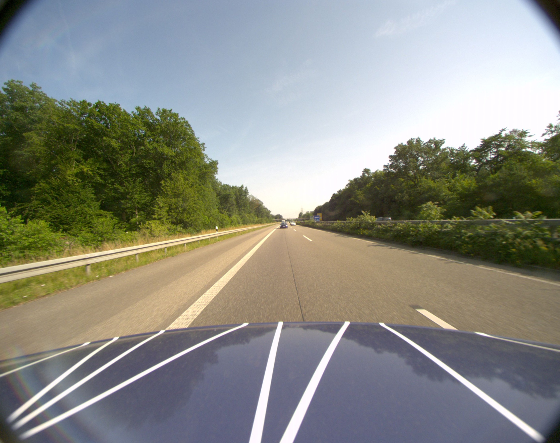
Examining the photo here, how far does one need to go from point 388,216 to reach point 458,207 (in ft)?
114

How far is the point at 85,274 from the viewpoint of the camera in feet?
19.1

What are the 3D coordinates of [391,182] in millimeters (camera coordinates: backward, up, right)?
(-64582, 13586, 36368)

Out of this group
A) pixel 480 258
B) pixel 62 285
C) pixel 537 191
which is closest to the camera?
pixel 62 285

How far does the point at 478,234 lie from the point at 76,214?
42.6 m

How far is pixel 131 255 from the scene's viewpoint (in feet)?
25.1

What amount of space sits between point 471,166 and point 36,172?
9292cm

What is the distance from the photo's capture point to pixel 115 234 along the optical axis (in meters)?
22.2

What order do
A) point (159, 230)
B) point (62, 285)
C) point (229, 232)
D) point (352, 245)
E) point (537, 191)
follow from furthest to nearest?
point (537, 191)
point (229, 232)
point (159, 230)
point (352, 245)
point (62, 285)

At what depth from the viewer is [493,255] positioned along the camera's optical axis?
20.8 ft

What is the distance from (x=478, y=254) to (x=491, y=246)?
1.60ft

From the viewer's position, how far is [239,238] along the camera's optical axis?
2155 cm

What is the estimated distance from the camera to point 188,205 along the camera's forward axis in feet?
106

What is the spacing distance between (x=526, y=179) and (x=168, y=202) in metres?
51.0

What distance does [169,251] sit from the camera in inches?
411

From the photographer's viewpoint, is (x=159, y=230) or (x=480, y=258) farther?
(x=159, y=230)

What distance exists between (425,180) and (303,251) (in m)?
52.6

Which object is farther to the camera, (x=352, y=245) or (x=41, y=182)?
(x=41, y=182)

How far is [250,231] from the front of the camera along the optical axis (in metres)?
32.5

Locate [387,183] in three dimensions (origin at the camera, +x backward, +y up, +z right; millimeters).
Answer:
(-57179, 11667, 30830)

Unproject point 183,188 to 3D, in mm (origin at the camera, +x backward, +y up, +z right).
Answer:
(-32053, 5669, -15872)

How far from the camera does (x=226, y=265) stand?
311 inches
